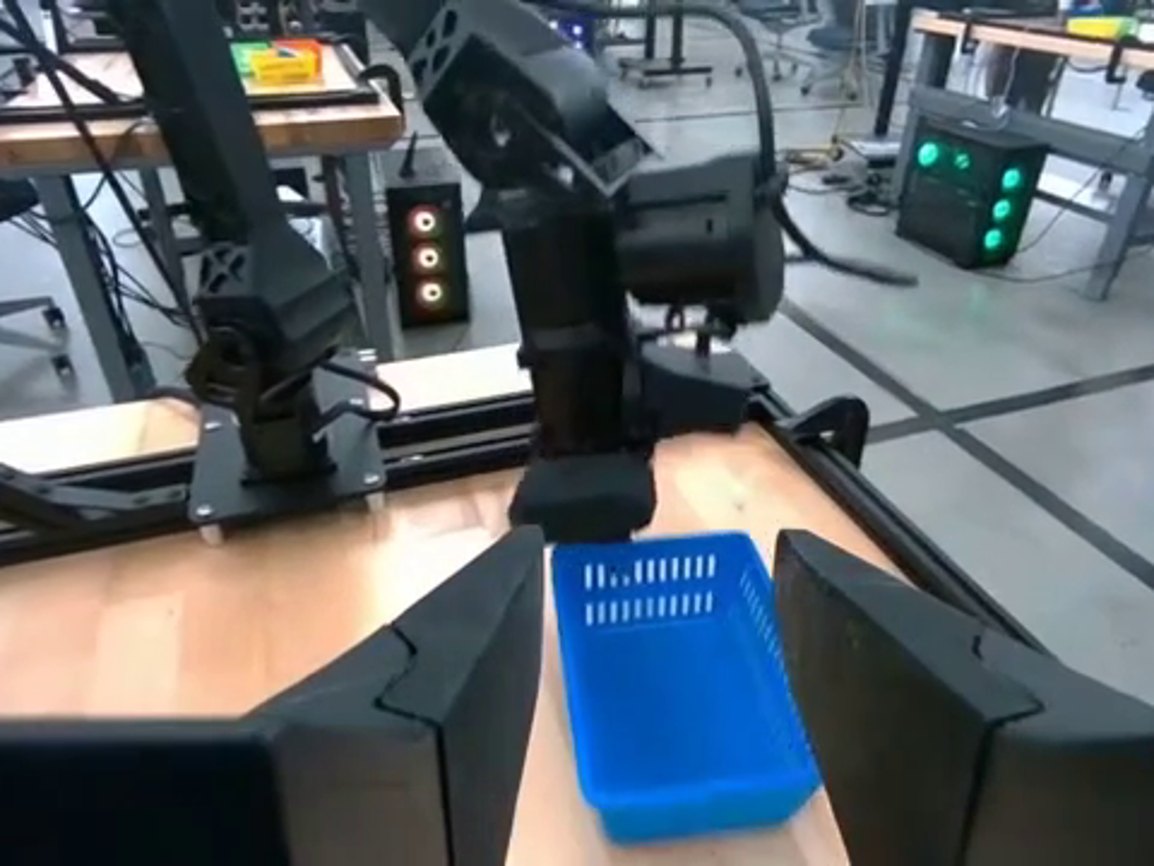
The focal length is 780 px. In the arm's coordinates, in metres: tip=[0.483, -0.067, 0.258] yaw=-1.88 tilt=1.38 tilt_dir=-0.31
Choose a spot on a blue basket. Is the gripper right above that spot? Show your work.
Blue basket: pixel (696, 766)
Where the gripper would land: below the image
Gap right in the image ≈ 0.037 m
Gap up in the image ≈ 0.151 m
Image right, in the arm's axes = (cos(yaw), sin(yaw)) = (cos(-1.88), sin(-1.88)) = (-0.304, -0.953)
Image up, in the arm's axes = (-sin(yaw), cos(yaw)) = (0.953, -0.304)
Move = gap right × image right + gap up × image up = 0.037 × (-0.304, -0.953) + 0.151 × (0.953, -0.304) = (0.133, -0.081) m
New position = tip + move = (0.483, -0.067) + (0.133, -0.081) = (0.616, -0.148) m
Length of the move = √(0.133² + (-0.081)²) = 0.156 m
Lined up (within 0.02 m)? 0.156 ≥ 0.02, so no
